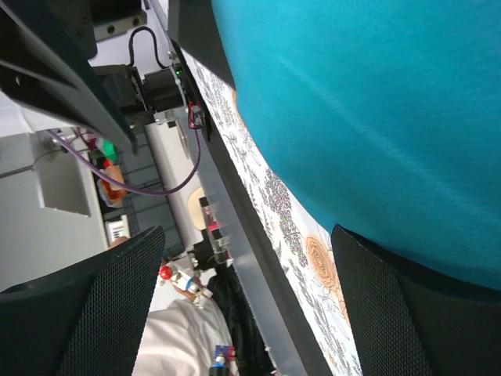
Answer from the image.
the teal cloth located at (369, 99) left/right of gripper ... Right.
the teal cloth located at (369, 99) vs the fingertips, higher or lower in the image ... Higher.
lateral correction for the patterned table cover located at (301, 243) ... Right.
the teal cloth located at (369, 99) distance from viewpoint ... 9.9 centimeters.
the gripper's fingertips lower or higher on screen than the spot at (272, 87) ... Lower.
